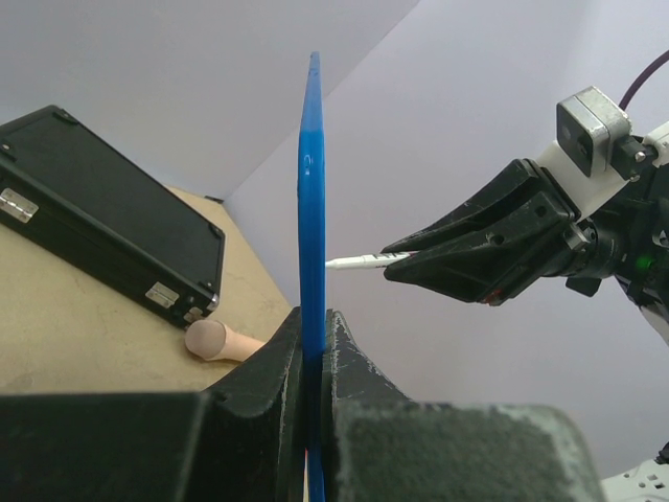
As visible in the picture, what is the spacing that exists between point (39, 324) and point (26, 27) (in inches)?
14.73

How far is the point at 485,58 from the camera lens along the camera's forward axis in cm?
80.6

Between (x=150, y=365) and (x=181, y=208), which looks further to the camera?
(x=181, y=208)

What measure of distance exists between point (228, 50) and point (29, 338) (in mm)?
537

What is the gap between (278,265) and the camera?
0.907 meters

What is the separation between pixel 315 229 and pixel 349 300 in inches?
29.93

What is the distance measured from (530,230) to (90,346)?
1.330 feet

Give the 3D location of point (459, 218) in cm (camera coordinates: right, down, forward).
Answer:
(8.6, -2.6, 29.8)

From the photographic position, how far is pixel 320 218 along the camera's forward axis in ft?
0.300

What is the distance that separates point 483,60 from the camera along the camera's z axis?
2.648ft

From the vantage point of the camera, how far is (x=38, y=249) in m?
0.426

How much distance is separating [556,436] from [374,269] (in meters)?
0.796

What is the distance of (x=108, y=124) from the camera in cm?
64.8

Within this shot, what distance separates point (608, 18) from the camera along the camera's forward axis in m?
0.734

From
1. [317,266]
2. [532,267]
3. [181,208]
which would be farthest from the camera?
[181,208]

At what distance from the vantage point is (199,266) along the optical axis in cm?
53.9

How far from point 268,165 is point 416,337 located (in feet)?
1.698

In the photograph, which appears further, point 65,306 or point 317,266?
point 65,306

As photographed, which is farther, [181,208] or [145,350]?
[181,208]

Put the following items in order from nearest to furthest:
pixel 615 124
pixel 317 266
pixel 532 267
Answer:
pixel 317 266 < pixel 615 124 < pixel 532 267

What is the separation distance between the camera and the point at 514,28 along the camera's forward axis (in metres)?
0.792

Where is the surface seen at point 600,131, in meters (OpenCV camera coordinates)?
(0.152, -0.072, 0.236)

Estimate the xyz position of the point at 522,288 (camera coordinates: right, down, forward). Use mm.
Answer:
(135, 25, 303)
